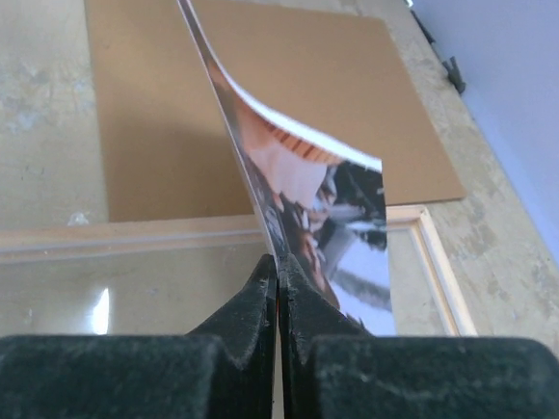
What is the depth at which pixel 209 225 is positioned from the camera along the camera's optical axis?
1.242 ft

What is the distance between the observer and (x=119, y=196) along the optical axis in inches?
14.40

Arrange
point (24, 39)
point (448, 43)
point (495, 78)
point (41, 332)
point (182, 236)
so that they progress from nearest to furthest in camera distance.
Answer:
point (41, 332)
point (182, 236)
point (24, 39)
point (495, 78)
point (448, 43)

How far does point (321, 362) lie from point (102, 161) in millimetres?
383

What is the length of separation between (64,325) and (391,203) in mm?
337

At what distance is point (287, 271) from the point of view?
12.2 centimetres

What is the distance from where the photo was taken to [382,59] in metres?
0.582

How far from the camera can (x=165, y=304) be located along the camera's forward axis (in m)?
0.337

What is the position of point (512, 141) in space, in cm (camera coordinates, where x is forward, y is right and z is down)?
(57.8, 32.4, -9.5)

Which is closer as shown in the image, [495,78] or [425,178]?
[425,178]

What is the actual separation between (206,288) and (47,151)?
0.183m

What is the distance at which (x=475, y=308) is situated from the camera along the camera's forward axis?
0.439m

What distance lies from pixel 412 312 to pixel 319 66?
1.038 ft

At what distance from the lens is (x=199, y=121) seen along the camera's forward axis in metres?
0.429

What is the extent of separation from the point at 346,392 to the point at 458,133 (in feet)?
1.959

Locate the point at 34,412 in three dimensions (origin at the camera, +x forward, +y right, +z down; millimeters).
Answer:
(30, -18, 15)

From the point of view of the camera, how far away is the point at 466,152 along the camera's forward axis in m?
0.555

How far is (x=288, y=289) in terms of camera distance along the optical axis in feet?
0.344

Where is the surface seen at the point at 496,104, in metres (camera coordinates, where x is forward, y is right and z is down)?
(0.592, 0.309, -0.149)

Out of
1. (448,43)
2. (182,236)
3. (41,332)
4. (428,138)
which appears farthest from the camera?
(448,43)

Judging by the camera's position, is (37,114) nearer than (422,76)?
Yes

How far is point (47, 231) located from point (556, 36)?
1.964 feet
